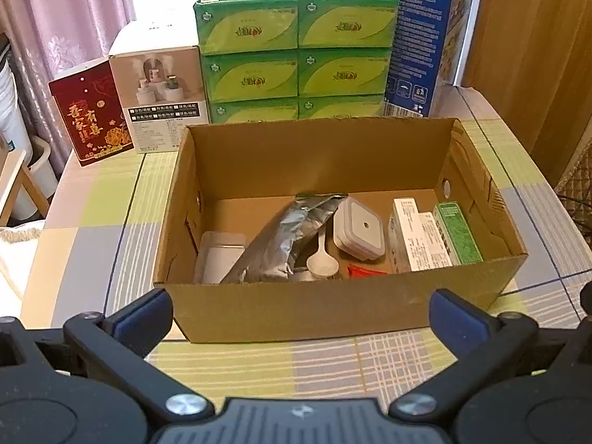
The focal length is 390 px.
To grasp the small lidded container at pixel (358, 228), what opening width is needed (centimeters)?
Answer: 7.0 cm
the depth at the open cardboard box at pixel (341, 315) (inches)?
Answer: 14.0 in
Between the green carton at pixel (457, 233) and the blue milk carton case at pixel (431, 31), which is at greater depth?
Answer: The blue milk carton case
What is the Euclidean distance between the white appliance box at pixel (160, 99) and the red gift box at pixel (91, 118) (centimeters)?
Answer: 11.5 cm
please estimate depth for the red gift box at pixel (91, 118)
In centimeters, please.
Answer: 52.4 cm
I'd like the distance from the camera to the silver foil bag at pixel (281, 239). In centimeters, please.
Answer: 39.0 cm
